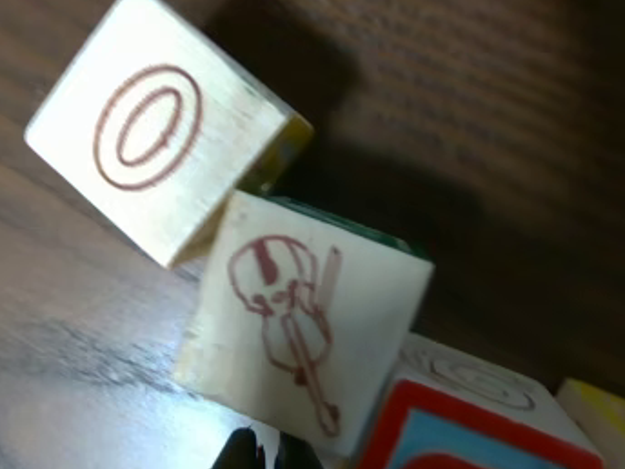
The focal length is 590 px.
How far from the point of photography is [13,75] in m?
0.115

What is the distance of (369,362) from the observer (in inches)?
3.08

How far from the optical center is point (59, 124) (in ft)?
0.276

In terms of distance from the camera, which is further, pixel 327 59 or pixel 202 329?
pixel 327 59

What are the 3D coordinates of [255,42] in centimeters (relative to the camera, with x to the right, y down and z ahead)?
(-1.1, -3.5, 10.9)

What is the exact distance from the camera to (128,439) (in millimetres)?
118

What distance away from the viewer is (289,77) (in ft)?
0.358

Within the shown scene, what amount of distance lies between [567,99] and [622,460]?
0.191ft

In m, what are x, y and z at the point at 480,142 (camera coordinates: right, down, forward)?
(0.029, -0.016, 0.106)

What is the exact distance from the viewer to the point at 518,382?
0.102 meters

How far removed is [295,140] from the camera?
98mm

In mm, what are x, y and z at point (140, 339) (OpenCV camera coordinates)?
(-35, 21, 116)

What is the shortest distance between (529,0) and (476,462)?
75mm

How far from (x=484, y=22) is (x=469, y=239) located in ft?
0.122

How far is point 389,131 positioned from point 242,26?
0.033 meters

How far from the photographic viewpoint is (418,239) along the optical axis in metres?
0.109

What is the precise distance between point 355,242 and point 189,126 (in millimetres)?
28

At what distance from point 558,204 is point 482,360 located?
0.099 feet

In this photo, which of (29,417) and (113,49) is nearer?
(113,49)

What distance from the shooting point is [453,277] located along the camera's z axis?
10.9cm

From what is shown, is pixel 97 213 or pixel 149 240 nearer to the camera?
pixel 149 240
